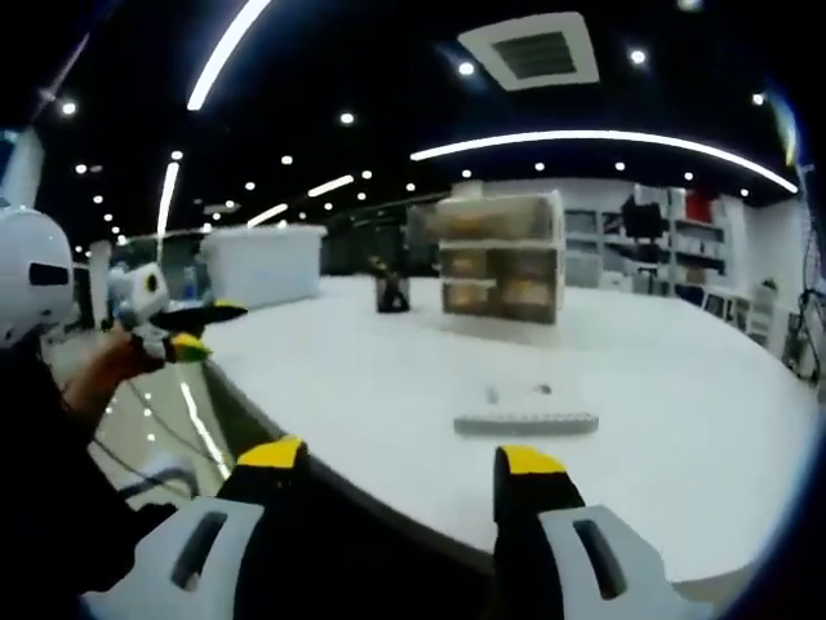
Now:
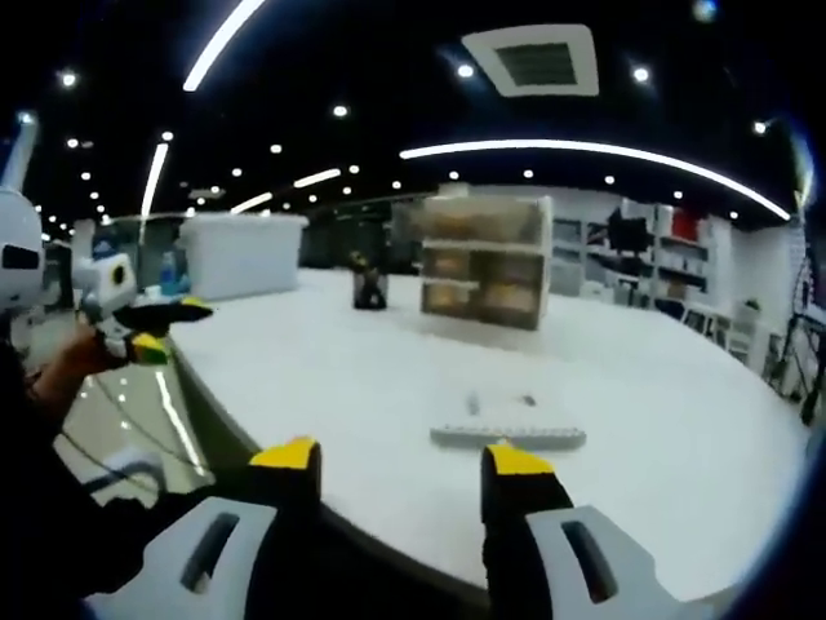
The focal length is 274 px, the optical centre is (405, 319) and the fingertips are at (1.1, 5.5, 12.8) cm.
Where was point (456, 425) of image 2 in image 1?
[473, 414]
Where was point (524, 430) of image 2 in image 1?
[539, 416]
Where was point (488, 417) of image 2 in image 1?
[505, 406]
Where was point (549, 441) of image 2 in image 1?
[562, 425]
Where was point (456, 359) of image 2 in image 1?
[476, 355]
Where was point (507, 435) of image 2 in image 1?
[523, 423]
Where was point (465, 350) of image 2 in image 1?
[484, 346]
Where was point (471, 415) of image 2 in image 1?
[490, 404]
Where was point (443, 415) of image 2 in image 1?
[462, 406]
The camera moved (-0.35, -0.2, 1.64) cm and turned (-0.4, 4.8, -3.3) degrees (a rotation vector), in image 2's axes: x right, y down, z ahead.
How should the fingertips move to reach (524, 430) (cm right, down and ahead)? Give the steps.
Same point in image 1: (539, 416)
Lens distortion: too large to triangulate
Estimated depth ~ 16.1 cm
Right of the camera ~ 8.0 cm
Down from the camera ~ 7.5 cm
From the fingertips = (right, down, depth) - fingertips = (8.0, 7.5, 16.1) - (1.1, 5.5, 12.8) = (6.9, 2.0, 3.3) cm
Would the fingertips close on that exact spot? no
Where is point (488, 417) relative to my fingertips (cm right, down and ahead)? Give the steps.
Same point in image 1: (505, 406)
Lens distortion: too large to triangulate
Estimated depth ~ 18.2 cm
Right of the camera ~ 6.0 cm
Down from the camera ~ 7.1 cm
From the fingertips = (right, down, depth) - fingertips = (6.0, 7.1, 18.2) - (1.1, 5.5, 12.8) = (4.9, 1.6, 5.4) cm
Would the fingertips close on that exact spot? no
